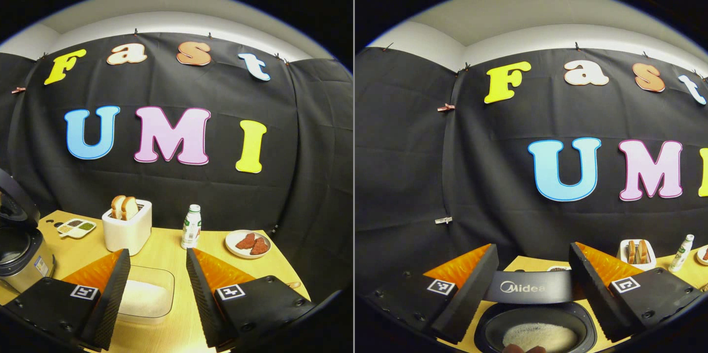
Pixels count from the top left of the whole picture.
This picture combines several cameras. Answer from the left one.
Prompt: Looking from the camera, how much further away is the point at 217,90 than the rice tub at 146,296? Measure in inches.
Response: Around 18.2 inches, I think.

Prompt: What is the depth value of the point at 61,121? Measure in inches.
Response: 25.6 inches.

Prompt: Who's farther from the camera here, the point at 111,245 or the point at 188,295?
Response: The point at 111,245 is farther.

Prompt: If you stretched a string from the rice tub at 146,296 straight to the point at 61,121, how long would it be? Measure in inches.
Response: 38.1 inches or so.

